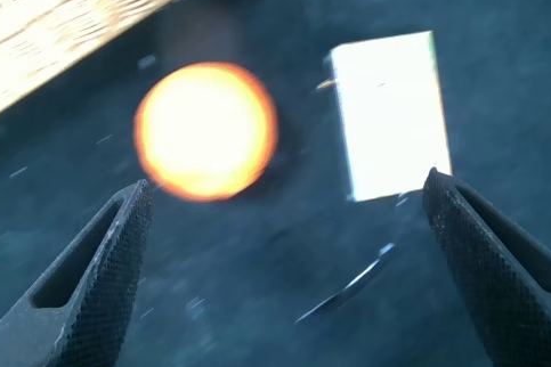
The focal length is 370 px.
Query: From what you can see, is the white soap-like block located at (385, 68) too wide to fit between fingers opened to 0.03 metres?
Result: yes
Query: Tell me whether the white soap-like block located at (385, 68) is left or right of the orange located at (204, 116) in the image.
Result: right
